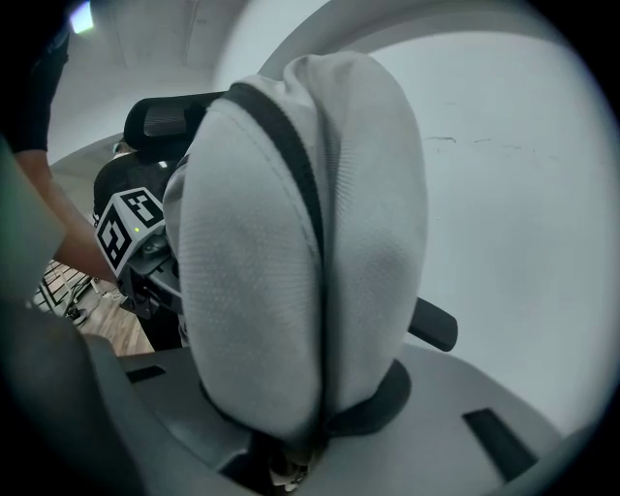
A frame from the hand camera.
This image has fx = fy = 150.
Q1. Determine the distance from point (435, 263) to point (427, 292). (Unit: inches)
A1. 3 inches

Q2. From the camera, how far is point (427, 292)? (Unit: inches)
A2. 12 inches

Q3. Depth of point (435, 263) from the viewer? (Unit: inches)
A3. 12 inches

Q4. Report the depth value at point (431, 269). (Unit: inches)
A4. 12 inches

